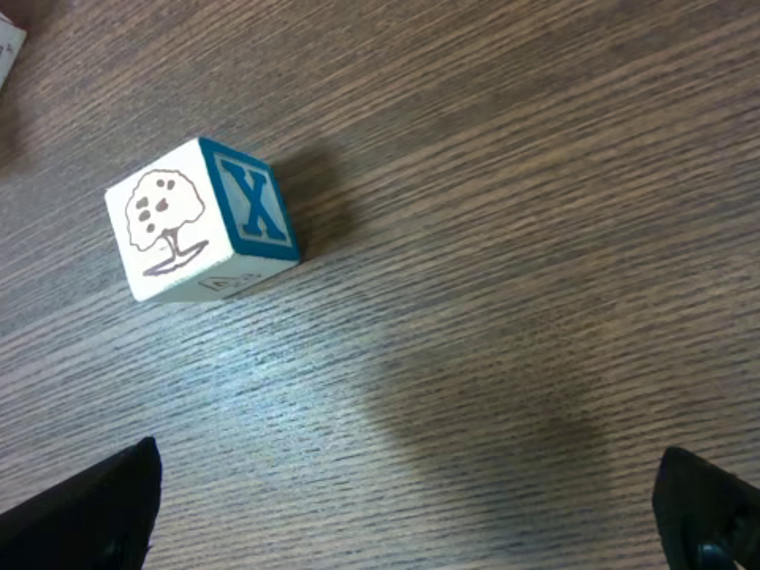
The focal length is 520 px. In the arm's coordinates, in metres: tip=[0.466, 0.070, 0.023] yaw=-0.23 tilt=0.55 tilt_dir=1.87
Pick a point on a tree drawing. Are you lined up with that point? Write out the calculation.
Tree drawing: pixel (165, 206)
Spot straight below the gripper: (449, 429)
Offset right in the picture ≈ -0.060 m
Offset up in the picture ≈ 0.054 m
Picture right, in the arm's axes = (cos(yaw), sin(yaw)) = (cos(-0.23), sin(-0.23)) = (0.974, -0.228)
Picture up, in the arm's axes = (-sin(yaw), cos(yaw)) = (0.228, 0.974)
Move = offset right * picture right + offset up * picture up = -0.060 * (0.974, -0.228) + 0.054 * (0.228, 0.974) = (-0.046, 0.066) m
New position = tip + move = (0.466, 0.070) + (-0.046, 0.066) = (0.420, 0.136) m
Length of the move = sqrt((-0.046)^2 + 0.066^2) = 0.080 m
Lined up (within 0.02 m)? 0.080 >= 0.02, so no
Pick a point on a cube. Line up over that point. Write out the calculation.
Cube: pixel (200, 220)
Spot straight below the gripper: (449, 429)
Offset right in the picture ≈ -0.051 m
Offset up in the picture ≈ 0.050 m
Picture right, in the arm's axes = (cos(yaw), sin(yaw)) = (cos(-0.23), sin(-0.23)) = (0.974, -0.228)
Picture up, in the arm's axes = (-sin(yaw), cos(yaw)) = (0.228, 0.974)
Move = offset right * picture right + offset up * picture up = -0.051 * (0.974, -0.228) + 0.050 * (0.228, 0.974) = (-0.038, 0.060) m
New position = tip + move = (0.466, 0.070) + (-0.038, 0.060) = (0.428, 0.130) m
Length of the move = sqrt((-0.038)^2 + 0.060^2) = 0.071 m
Already lined up (within 0.02 m)? 0.071 >= 0.02, so no
